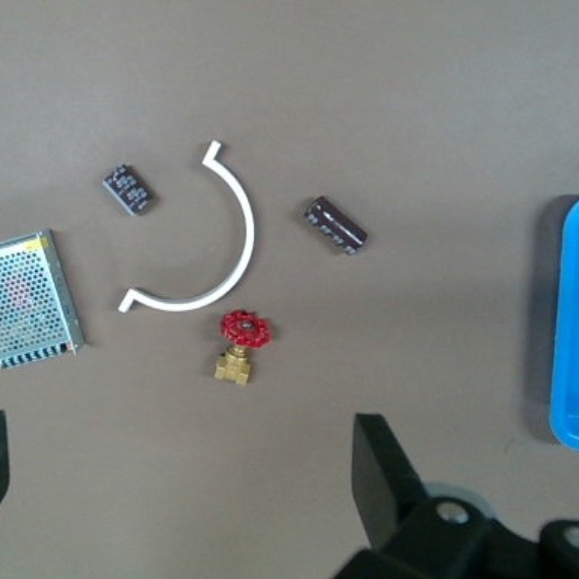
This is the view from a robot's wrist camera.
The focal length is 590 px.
> What is the two-direction offset between the gripper axis and the dark cylindrical capacitor? Round it.
13 cm right, then 3 cm up
> how far do the fingers have to go forward to get to the dark cylindrical capacitor
Round it.
43 cm
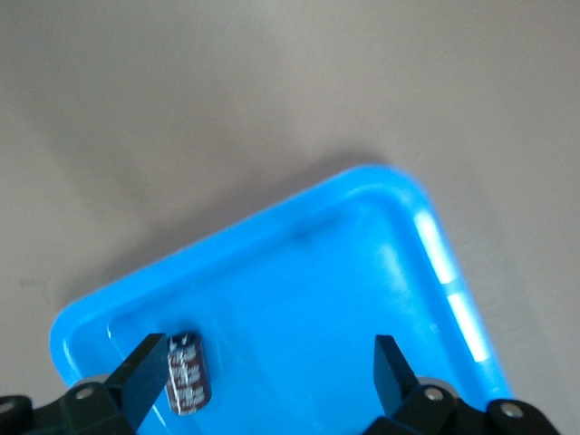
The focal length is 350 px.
> What is the two-direction offset between the gripper axis and the capacitor? Round it.
6 cm left, then 5 cm down
> how far do the fingers have to go forward to get to the capacitor
Round it.
7 cm
